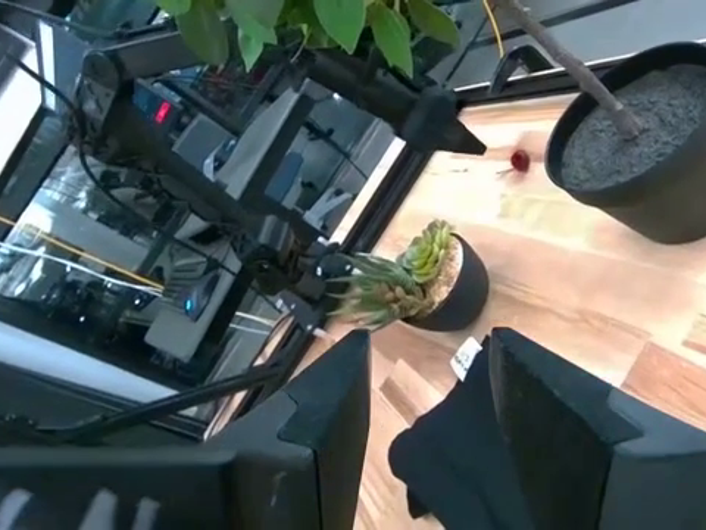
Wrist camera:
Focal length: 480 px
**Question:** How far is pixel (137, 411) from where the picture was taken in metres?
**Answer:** 0.681 m

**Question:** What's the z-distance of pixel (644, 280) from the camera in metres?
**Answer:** 0.340 m

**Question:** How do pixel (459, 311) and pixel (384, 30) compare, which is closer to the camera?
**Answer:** pixel (384, 30)

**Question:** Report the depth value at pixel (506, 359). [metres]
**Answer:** 0.089 m

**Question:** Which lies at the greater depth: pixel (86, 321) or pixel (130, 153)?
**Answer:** pixel (86, 321)

